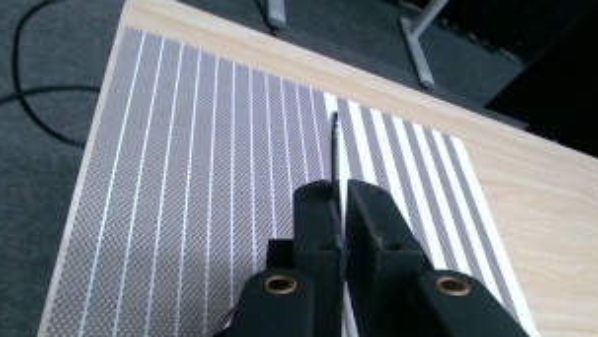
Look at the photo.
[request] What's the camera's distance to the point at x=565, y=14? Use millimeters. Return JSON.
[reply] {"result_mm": 2445}
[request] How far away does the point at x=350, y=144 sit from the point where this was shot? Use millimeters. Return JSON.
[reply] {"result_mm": 326}
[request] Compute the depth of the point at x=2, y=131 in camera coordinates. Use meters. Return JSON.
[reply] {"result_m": 0.911}
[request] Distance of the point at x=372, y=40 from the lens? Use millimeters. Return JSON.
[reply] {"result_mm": 1957}
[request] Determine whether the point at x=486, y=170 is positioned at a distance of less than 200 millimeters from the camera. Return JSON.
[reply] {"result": false}
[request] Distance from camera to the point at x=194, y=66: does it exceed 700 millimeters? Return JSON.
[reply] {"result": false}
